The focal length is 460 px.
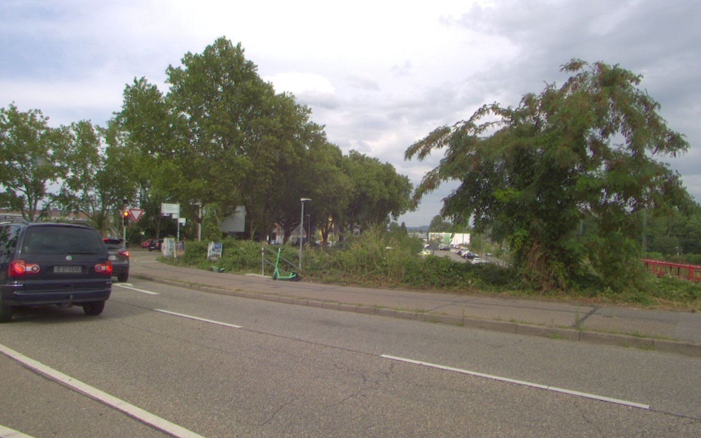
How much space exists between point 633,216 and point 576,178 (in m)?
2.02

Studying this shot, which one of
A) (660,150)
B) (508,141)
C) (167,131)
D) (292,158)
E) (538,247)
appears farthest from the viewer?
(292,158)

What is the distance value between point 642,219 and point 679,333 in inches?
181

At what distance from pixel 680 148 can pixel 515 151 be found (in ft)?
11.3

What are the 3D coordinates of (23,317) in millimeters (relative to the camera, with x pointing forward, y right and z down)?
(8172, -6048, 1745)

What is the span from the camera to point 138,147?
41642 millimetres

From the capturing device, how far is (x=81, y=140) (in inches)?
2350

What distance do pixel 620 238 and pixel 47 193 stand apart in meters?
60.6

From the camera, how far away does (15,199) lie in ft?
165

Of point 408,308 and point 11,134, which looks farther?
point 11,134

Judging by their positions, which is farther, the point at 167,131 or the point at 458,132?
the point at 167,131

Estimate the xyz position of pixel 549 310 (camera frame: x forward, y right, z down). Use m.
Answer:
(9.96, 4.18, 1.86)

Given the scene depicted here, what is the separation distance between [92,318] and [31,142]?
171 ft

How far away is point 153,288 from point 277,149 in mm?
35885

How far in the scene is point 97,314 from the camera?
8700mm

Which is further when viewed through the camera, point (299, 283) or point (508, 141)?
point (299, 283)

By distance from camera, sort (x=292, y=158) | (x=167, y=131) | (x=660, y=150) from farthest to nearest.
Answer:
(x=292, y=158) > (x=167, y=131) > (x=660, y=150)

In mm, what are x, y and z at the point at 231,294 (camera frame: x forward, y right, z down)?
(13344, -3504, 2122)

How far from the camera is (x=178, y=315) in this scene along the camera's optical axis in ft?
29.6

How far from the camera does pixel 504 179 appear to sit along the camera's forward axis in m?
13.3

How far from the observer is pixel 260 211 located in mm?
55987

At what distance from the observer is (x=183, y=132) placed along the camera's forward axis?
42618 mm

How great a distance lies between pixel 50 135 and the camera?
5023 cm
